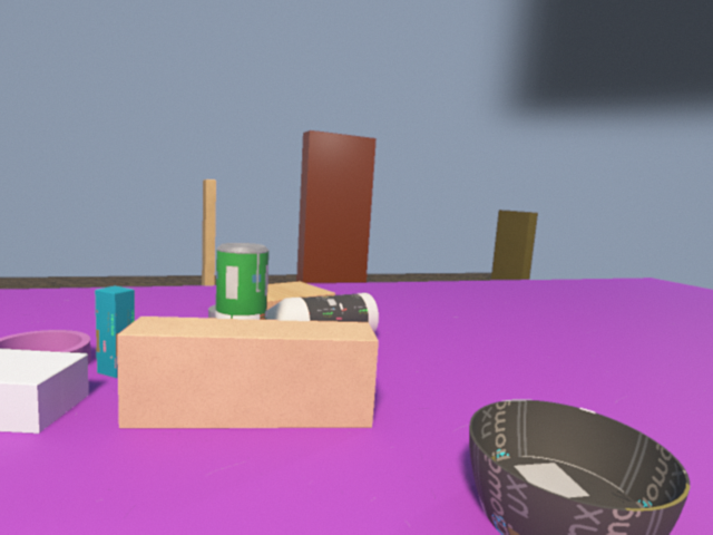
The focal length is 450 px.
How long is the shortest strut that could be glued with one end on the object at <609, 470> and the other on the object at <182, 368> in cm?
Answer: 8.9
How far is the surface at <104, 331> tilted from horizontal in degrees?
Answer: 90
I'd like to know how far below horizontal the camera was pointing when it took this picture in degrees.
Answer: 9
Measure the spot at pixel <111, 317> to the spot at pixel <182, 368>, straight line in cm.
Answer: 13.3
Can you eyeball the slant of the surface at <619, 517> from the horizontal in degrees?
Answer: 86
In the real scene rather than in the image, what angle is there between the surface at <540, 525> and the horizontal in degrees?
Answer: 76
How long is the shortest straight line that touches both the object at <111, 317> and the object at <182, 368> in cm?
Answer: 5.8
